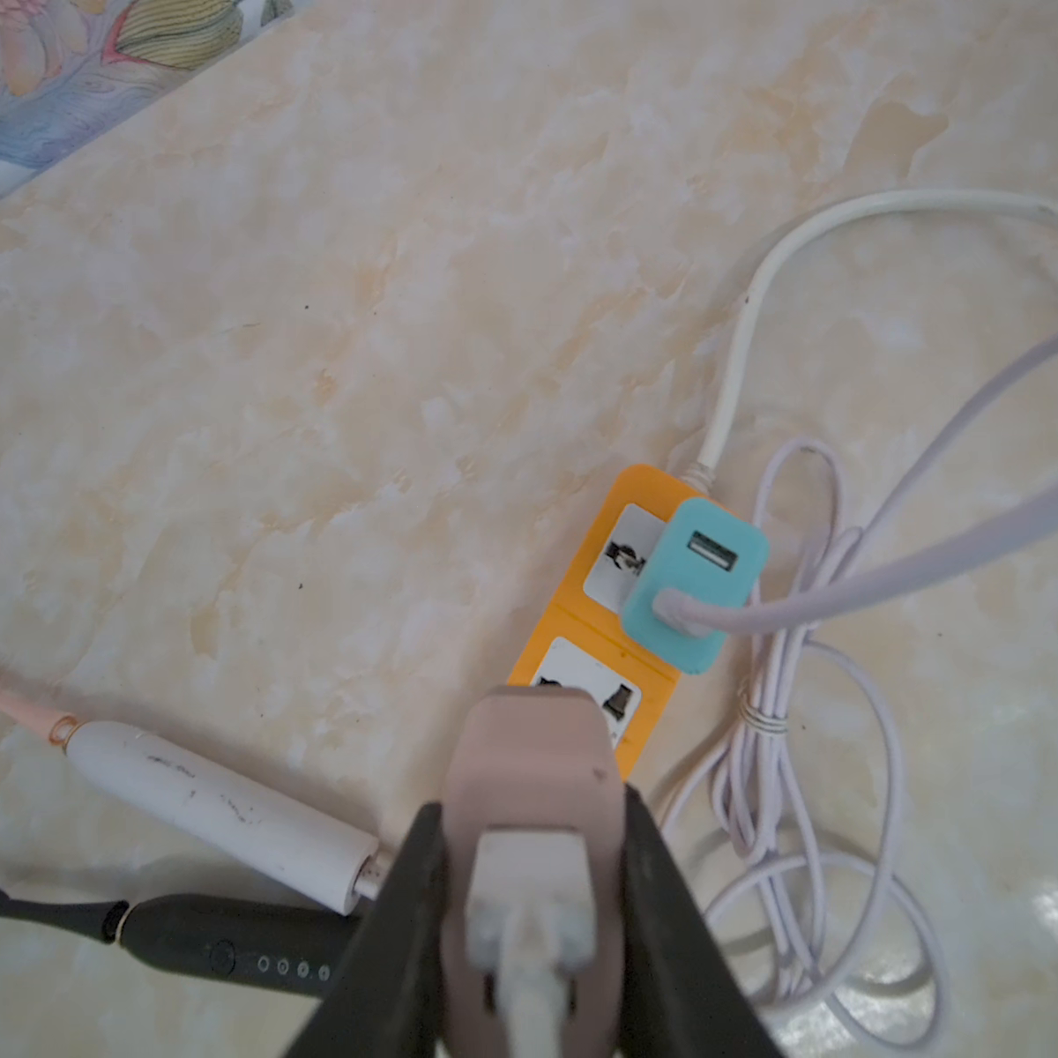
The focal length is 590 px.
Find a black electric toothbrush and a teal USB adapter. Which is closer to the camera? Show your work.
Black electric toothbrush: at (226, 953), depth ≈ 20.7 cm
Teal USB adapter: at (697, 587), depth ≈ 15.7 cm
Depths: 15.7 < 20.7
Closer to the camera: teal USB adapter
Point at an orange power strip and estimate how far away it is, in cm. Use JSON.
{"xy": [574, 627], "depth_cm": 20.3}
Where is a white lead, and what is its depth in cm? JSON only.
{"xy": [528, 1008], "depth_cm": 6.2}
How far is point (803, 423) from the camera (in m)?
0.232
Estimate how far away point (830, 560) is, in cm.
21.8
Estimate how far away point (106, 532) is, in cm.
27.3
